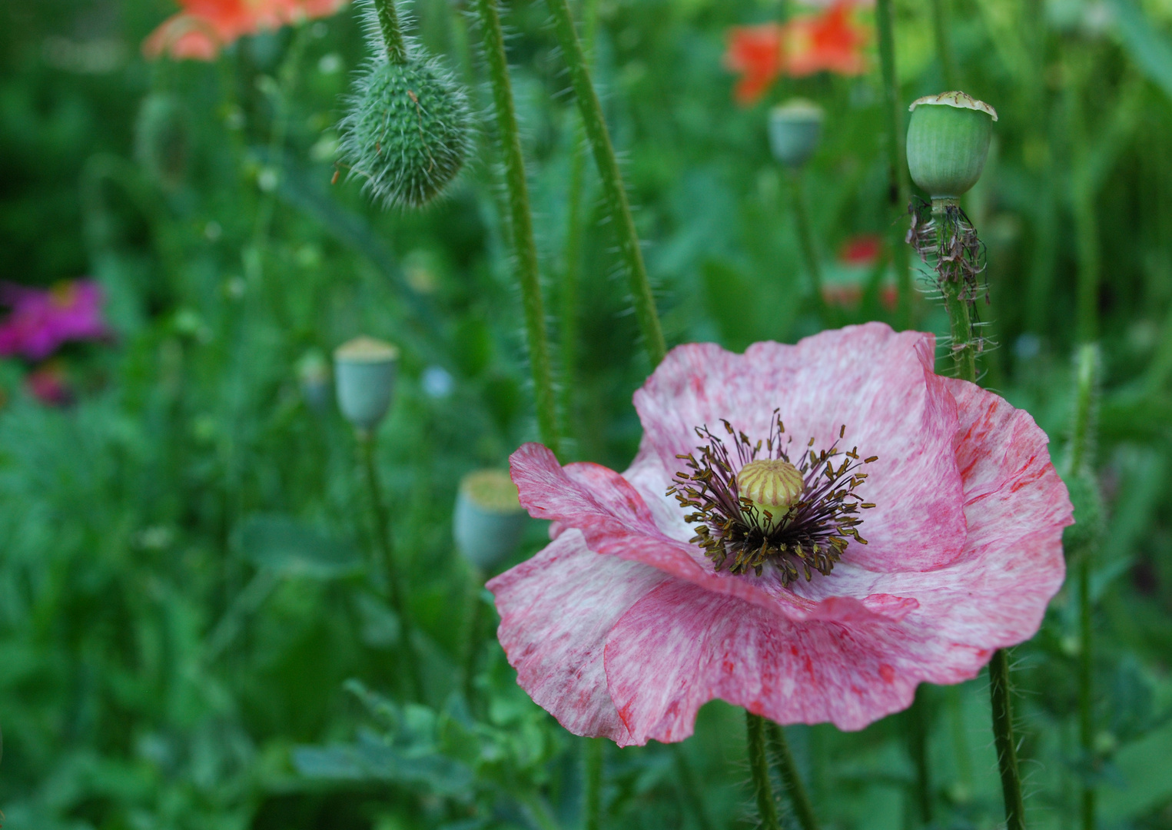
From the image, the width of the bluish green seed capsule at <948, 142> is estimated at 0.01 metres.
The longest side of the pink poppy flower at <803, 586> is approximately 0.07 metres.
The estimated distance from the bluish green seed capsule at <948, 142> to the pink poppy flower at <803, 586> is 0.06 metres.
